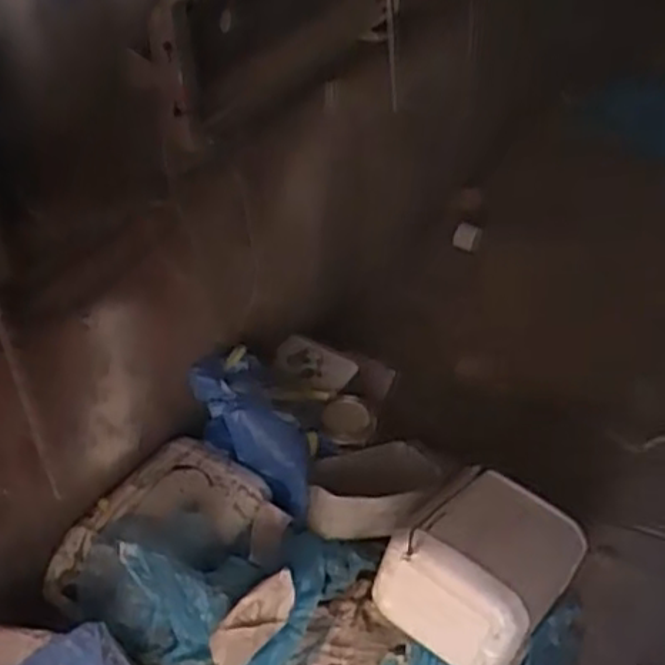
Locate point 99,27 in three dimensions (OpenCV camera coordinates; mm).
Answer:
(-307, -400, 1172)

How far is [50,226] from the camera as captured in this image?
3.771 feet

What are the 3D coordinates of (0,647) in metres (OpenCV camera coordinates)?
(-0.437, 0.415, 1.156)

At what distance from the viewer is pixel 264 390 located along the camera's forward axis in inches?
61.00

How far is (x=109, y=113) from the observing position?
46.75 inches

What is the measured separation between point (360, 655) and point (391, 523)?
208mm

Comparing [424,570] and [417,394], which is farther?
[417,394]

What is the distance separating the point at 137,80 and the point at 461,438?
981 millimetres

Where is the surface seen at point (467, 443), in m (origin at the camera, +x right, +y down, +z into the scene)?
(0.271, 0.224, 1.818)

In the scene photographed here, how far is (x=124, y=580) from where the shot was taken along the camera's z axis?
1279mm

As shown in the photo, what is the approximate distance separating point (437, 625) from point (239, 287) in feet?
2.10

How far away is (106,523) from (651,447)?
104.1 centimetres

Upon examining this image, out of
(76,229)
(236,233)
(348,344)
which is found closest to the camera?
(76,229)

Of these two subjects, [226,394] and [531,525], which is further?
[226,394]

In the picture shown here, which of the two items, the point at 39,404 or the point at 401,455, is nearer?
the point at 39,404

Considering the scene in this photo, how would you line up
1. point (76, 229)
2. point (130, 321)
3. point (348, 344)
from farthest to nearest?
point (348, 344)
point (130, 321)
point (76, 229)

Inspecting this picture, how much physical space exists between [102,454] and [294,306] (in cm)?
47.2

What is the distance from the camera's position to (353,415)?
1606 millimetres

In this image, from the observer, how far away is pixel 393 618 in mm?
1330

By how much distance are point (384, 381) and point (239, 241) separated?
18.27 inches

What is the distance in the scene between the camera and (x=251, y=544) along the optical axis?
4.337 feet

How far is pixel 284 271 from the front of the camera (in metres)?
1.67

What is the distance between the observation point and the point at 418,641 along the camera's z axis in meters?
1.30
